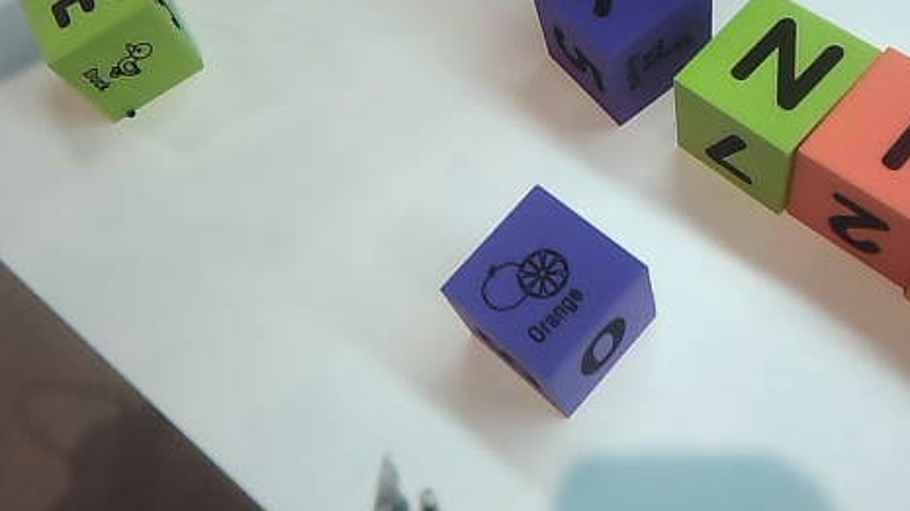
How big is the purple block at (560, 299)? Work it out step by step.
True span ≈ 6.6 cm
Endpoints: (490, 236), (621, 354)
Apparent span = √((621 - 490)² + (354 - 236)²) = 176 px
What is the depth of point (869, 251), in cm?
32.2
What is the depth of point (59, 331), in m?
1.29
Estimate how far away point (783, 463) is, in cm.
31.0
